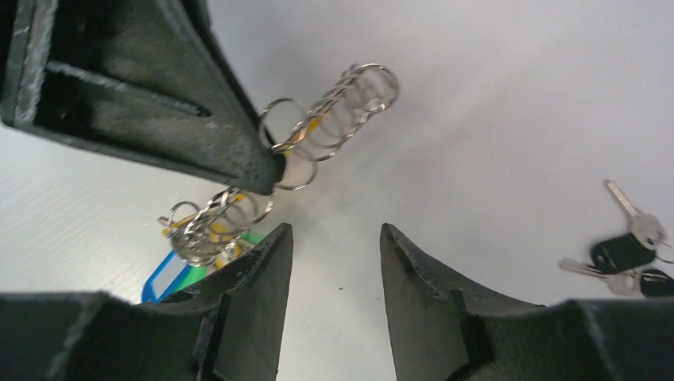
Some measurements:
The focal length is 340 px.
Find out if pixel (341, 115) is farther than 100 mm from the camera
yes
What margin of depth does pixel (397, 90) have over pixel (185, 278)? No need to be exact. Answer in a sentence.
Pixel (397, 90) sits 42 mm further back.
Along the viewing direction, how far away is pixel (309, 182)? No need to be exact. Answer in a sentence.
It's roughly 237 mm from the lens.
Judging from the image, how far is pixel (185, 278) from pixel (29, 245)? No need to be exact. Tell me briefly.
~106 mm
